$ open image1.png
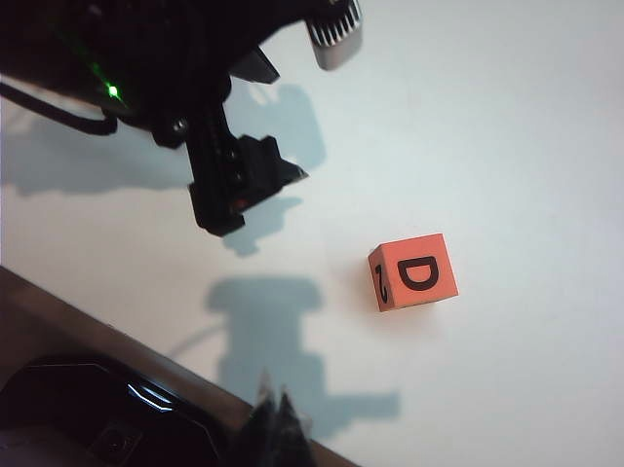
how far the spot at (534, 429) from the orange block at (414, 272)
174 millimetres.
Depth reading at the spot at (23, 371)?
909 millimetres.
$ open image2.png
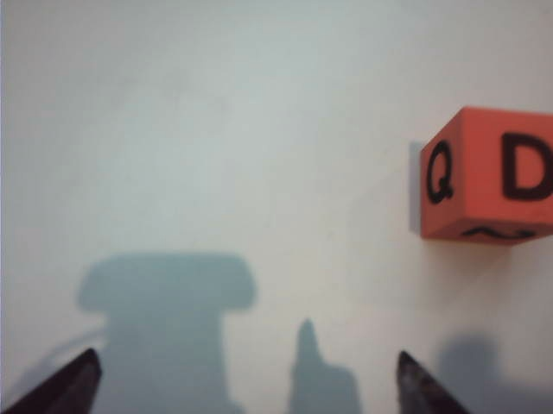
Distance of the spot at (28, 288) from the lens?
200 millimetres.
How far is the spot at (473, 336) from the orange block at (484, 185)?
84 millimetres.
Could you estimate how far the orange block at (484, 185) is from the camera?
169 millimetres.
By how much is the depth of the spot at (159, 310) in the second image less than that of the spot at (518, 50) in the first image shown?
264 millimetres.
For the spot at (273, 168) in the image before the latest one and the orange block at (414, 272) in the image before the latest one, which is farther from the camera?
The orange block at (414, 272) in the image before the latest one.
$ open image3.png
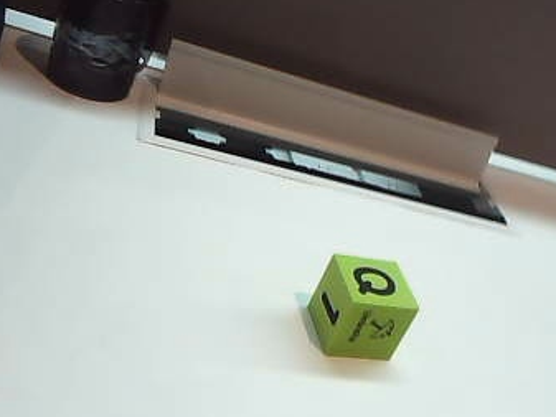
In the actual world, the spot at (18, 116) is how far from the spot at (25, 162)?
66 millimetres.
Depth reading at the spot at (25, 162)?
575 millimetres.
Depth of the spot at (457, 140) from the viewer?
811 millimetres.
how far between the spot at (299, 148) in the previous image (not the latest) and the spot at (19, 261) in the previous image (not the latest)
159 millimetres.
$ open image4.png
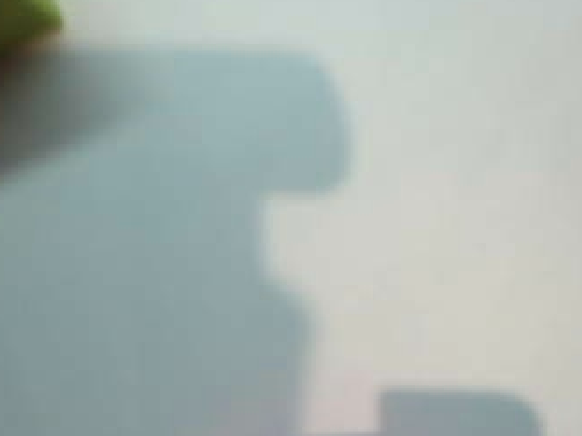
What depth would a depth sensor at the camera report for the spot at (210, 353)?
160 millimetres.
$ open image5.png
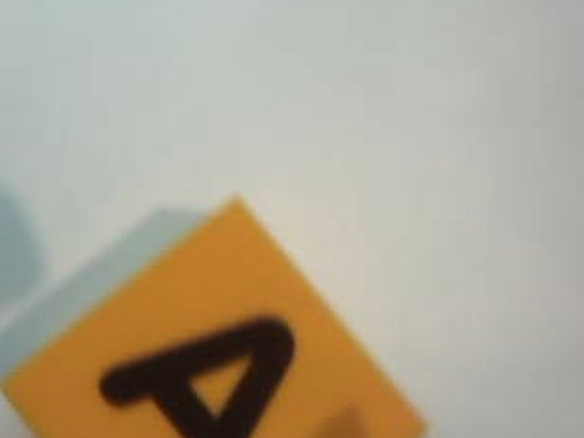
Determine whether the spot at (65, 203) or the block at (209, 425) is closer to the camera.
The block at (209, 425).
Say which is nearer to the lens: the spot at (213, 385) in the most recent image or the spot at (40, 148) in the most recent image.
The spot at (213, 385) in the most recent image.
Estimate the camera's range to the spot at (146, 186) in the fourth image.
161 millimetres.
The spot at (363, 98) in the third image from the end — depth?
776 millimetres.
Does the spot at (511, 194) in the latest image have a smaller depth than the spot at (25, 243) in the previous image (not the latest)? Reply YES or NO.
NO.
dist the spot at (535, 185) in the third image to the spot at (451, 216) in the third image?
211 millimetres.
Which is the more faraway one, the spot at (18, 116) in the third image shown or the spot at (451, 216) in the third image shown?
The spot at (451, 216) in the third image shown.
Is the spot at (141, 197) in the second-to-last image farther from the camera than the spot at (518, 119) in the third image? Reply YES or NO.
NO.
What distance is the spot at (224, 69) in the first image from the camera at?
209 millimetres.
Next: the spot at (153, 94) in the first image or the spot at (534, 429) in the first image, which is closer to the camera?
The spot at (153, 94) in the first image.
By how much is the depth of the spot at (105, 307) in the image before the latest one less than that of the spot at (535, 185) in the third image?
730 millimetres.
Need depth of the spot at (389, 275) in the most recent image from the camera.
197 millimetres.
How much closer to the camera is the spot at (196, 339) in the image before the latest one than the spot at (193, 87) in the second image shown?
70 millimetres.
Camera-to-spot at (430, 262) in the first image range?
346 millimetres.
